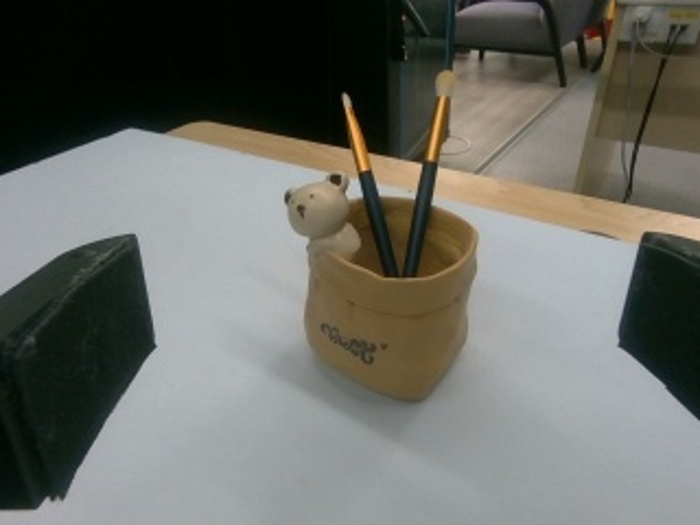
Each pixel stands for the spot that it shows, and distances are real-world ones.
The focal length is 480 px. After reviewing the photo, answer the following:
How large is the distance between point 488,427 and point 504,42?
10.842 ft

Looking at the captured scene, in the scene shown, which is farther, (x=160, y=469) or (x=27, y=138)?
(x=27, y=138)

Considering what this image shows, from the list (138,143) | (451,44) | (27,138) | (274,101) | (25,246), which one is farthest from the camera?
(451,44)

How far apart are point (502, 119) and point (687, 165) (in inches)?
35.33

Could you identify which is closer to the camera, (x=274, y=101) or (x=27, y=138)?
(x=27, y=138)

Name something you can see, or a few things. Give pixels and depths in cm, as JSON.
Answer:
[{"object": "holder", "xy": [390, 318], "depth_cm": 20.3}]

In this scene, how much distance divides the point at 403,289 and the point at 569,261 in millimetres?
183

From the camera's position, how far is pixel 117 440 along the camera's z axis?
0.226 m

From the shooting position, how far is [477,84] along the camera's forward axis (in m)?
3.114

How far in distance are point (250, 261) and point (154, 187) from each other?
0.176 m

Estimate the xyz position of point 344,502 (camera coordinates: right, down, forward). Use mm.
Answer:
(-2, 99, 196)

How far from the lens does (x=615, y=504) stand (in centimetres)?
18.8

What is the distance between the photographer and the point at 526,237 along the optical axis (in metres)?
0.350

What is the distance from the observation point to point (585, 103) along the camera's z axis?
2.638 metres

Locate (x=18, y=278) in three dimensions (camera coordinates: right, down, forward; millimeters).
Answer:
(-240, 12, 343)

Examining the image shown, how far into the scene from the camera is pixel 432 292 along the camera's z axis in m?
0.194

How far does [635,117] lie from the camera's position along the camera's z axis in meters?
1.295

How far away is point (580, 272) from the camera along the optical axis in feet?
1.023
